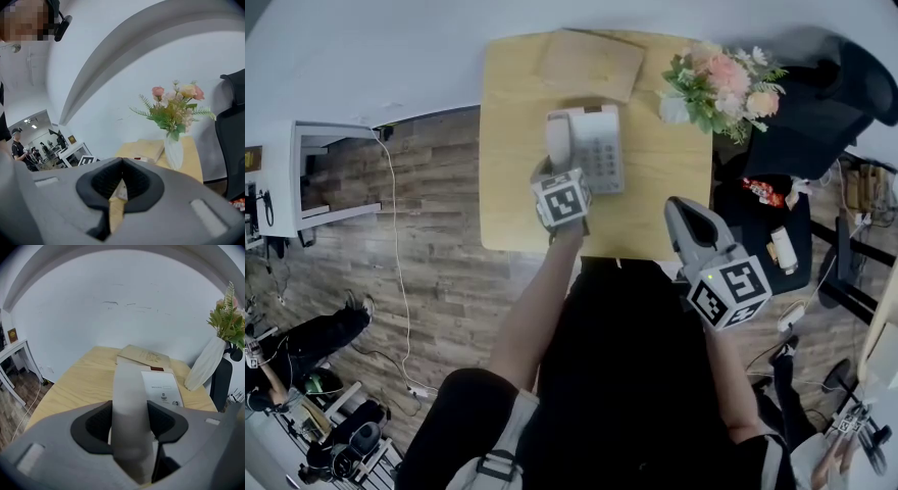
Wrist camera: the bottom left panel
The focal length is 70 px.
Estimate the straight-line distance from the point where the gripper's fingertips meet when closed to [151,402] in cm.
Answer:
2.7

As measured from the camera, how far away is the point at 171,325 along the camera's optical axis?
0.31 meters

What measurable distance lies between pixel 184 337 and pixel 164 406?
1.519 feet

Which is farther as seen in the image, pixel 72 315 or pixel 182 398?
pixel 72 315

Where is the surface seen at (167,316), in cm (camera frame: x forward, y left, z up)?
(28.5, -22.7, 26.9)

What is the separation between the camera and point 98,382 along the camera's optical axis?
0.23 meters

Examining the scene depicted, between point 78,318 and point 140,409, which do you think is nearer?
point 140,409

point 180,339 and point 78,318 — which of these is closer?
point 180,339

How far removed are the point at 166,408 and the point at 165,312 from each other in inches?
16.79

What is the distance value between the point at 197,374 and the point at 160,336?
0.904 ft

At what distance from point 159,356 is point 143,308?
0.26 m

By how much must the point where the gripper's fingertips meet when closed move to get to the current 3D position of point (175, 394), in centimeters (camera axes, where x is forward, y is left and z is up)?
(3.1, -10.4, -1.3)

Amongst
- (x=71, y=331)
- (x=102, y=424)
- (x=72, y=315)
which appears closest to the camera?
(x=102, y=424)

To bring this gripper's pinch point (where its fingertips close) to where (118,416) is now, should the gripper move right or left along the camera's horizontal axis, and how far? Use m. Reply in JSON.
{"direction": "left", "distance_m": 0.028}

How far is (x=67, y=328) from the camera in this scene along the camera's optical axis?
41.2cm

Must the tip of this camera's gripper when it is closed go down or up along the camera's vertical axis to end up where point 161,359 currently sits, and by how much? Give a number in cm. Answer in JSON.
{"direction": "up", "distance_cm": 8.9}

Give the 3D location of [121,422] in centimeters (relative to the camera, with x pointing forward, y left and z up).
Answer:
(8.1, 0.2, -7.1)

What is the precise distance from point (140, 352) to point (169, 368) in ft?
0.52

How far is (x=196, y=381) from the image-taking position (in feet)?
0.58

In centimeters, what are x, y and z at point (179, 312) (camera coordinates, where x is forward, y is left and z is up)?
(25.3, -29.6, 29.3)

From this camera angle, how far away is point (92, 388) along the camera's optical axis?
8.17 inches

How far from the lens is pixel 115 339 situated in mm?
417

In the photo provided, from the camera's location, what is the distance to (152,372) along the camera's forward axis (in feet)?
0.58

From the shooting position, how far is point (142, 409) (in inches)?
3.57

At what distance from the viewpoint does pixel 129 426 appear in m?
0.08

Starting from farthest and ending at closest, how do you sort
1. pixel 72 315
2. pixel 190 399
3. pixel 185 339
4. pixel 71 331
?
1. pixel 71 331
2. pixel 72 315
3. pixel 185 339
4. pixel 190 399

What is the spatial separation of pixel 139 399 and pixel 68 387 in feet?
0.71
